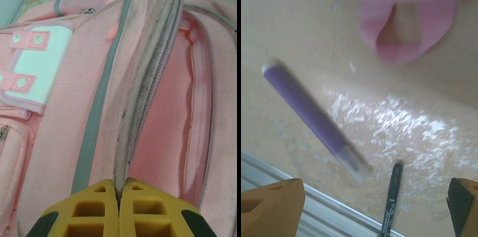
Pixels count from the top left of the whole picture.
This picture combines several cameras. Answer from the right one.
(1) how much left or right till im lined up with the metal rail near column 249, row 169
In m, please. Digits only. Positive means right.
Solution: -0.16
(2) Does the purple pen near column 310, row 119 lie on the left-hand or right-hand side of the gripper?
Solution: left
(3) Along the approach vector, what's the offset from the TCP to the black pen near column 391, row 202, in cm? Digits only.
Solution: 5
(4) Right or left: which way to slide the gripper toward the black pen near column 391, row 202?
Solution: right
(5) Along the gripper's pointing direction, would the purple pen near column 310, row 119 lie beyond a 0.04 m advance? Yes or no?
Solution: Yes.
